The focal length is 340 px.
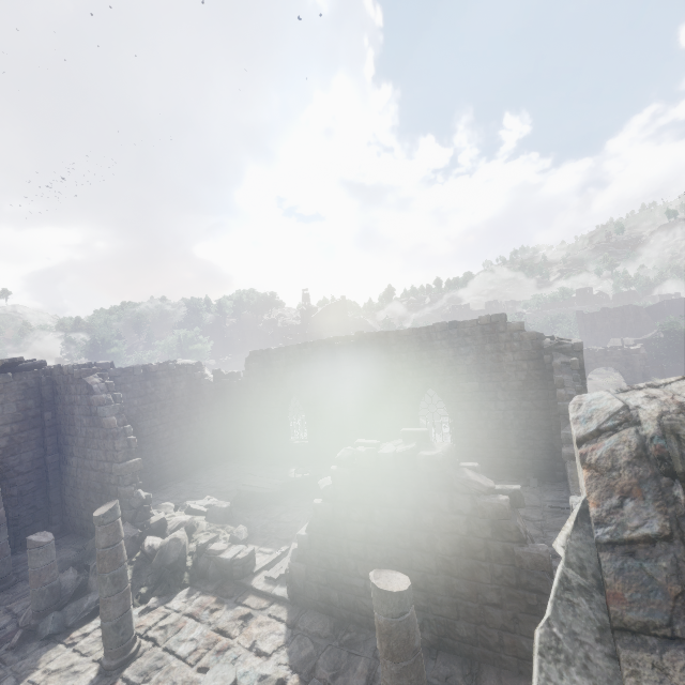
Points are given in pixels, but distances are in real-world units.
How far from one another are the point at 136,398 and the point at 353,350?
1170 cm

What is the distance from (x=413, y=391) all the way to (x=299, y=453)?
27.0 ft

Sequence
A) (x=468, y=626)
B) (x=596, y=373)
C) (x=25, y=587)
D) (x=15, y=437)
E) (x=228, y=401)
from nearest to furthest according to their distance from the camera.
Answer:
(x=468, y=626), (x=25, y=587), (x=15, y=437), (x=228, y=401), (x=596, y=373)

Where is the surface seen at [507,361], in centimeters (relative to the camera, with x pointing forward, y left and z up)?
(1475, -712, -81)

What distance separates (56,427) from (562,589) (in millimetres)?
18868

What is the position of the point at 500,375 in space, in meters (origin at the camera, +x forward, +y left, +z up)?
(14.91, -6.87, -1.42)

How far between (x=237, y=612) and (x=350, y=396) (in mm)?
10628

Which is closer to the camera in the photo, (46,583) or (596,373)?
(46,583)

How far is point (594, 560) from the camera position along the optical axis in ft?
4.65

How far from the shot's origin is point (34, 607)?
9.02 m

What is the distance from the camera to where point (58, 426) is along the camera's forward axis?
47.8ft

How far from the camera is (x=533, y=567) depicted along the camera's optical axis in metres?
5.94

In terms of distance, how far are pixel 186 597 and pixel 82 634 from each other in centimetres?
237

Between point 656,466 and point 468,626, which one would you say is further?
point 468,626

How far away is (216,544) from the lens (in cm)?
1055

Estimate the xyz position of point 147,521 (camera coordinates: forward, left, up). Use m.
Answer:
(12.16, 6.94, -6.37)

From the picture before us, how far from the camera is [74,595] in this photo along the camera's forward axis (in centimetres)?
976

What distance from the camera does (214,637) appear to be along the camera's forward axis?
7.84m

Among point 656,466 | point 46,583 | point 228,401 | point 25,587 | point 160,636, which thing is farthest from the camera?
point 228,401

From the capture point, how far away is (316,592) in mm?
8219

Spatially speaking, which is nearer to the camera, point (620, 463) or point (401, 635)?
point (620, 463)

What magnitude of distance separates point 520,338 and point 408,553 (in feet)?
34.9

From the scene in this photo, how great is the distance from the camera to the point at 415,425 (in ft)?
55.4
